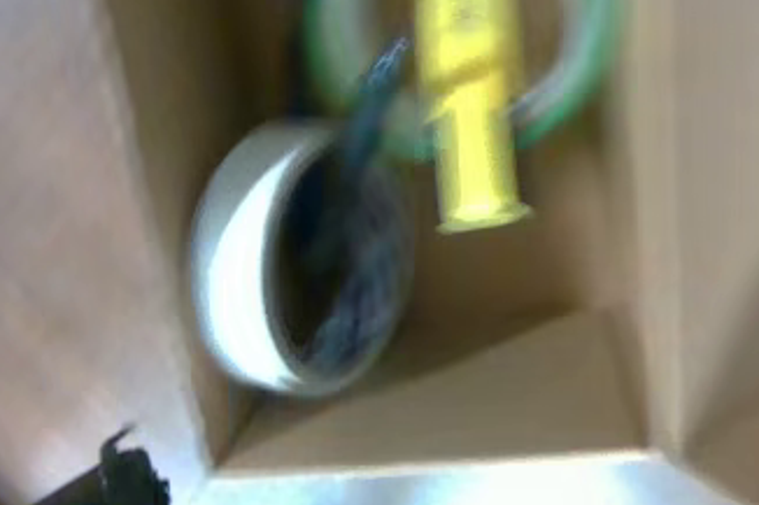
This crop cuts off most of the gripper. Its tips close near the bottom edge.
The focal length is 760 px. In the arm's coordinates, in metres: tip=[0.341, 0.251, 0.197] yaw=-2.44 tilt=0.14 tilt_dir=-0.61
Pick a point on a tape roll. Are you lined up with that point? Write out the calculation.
Tape roll: pixel (310, 366)
Spot straight below the gripper: (501, 195)
Offset right in the image: about -0.062 m
Offset up in the image: about -0.059 m
Image right, in the arm's axes = (cos(yaw), sin(yaw)) = (cos(-2.44), sin(-2.44)) = (-0.764, -0.645)
Image up, in the arm's axes = (-sin(yaw), cos(yaw)) = (0.645, -0.764)
Move = offset right * image right + offset up * image up = -0.062 * (-0.764, -0.645) + (-0.059) * (0.645, -0.764) = (0.009, 0.085) m
Target = tip + move = (0.341, 0.251) + (0.009, 0.085) = (0.350, 0.336) m
Length of the move = sqrt(0.009^2 + 0.085^2) = 0.085 m
Lined up (within 0.02 m)? 0.085 >= 0.02, so no
